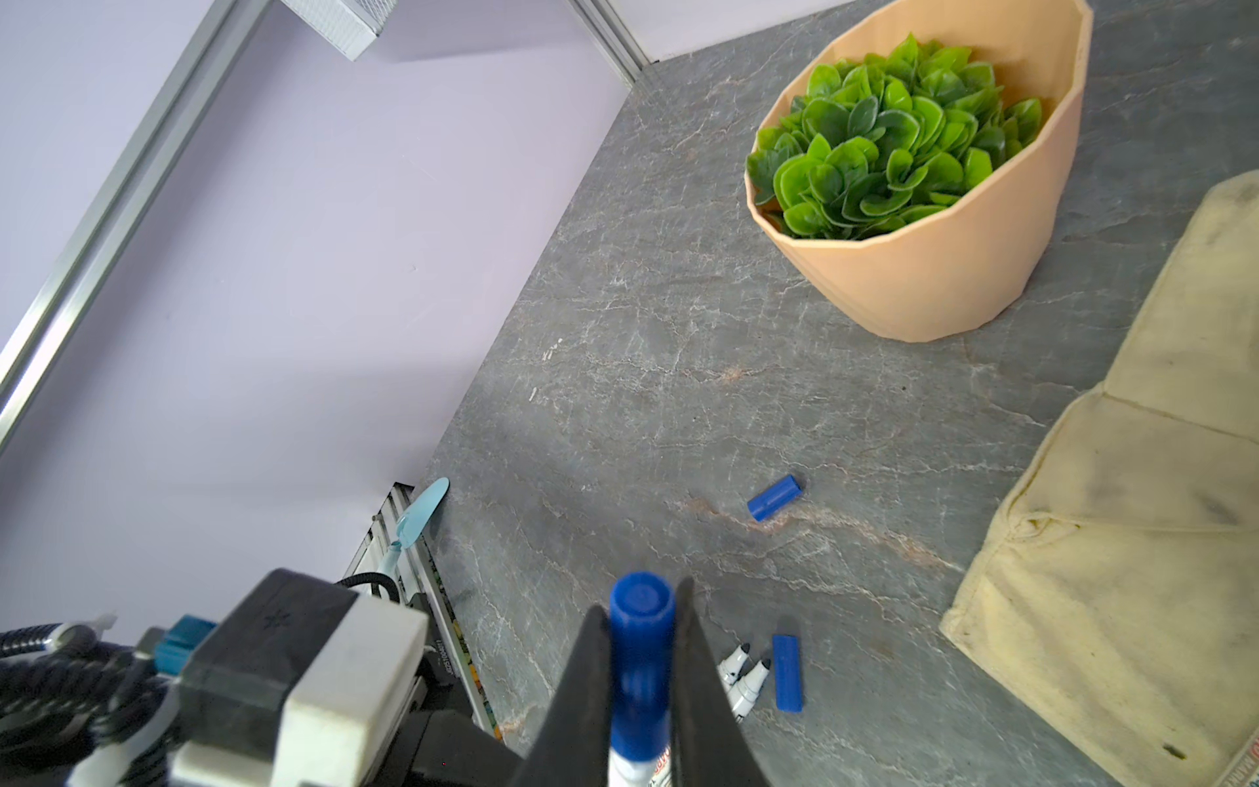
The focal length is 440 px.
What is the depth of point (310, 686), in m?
0.104
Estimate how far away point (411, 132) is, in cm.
55.5
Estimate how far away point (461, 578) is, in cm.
48.7
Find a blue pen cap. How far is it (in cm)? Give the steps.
Position in the image: (762, 506)
Edges: (751, 514), (797, 482)
Size in pixels = √((797 − 751)² + (514 − 482)²) = 56 px
Physical size ≈ 3.5 cm
Distance from the camera = focal length × physical size / size in pixels = 440 × 3.5 / 56 = 27.5 cm
